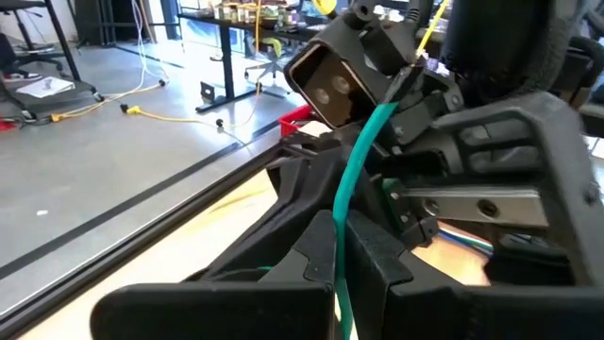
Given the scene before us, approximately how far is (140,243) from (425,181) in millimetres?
388

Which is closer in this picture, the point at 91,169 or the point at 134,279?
the point at 134,279

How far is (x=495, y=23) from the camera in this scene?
0.141 metres

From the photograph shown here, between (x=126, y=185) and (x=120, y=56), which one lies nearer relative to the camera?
(x=126, y=185)

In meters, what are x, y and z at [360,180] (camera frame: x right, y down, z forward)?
(0.021, 0.003, 0.117)

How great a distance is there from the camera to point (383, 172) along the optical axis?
13.4 cm

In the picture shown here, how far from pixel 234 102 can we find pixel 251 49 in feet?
3.661

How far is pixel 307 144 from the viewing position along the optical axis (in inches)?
24.32

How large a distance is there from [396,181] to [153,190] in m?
1.933

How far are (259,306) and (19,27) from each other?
465.3cm

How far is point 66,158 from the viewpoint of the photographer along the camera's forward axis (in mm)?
2026

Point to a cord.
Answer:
(341, 247)

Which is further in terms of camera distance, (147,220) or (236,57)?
(236,57)

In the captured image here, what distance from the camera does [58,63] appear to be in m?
3.179

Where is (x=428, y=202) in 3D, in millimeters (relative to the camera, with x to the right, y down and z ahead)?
(45, 11, 112)

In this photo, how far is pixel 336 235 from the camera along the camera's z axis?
0.271ft

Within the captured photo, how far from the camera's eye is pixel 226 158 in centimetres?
216.8

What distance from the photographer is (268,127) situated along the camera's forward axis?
2598 mm
